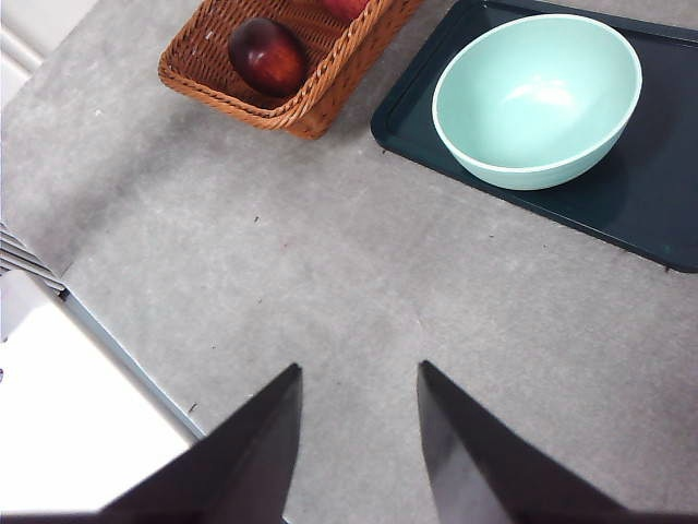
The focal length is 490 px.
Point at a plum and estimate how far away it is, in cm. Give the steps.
Position in the image: (267, 56)
Opposite edges: (244, 82), (293, 33)
Size in pixels = sqrt((293 - 244)^2 + (82 - 33)^2) = 69 px
Real size: about 5.9 cm
Depth = focal length * real size / size in pixels = 490 * 5.9 / 69 = 41.9 cm
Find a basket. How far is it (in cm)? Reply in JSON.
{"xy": [307, 104], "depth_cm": 36.4}
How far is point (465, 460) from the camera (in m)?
0.082
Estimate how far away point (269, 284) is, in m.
0.384
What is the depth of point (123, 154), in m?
0.520
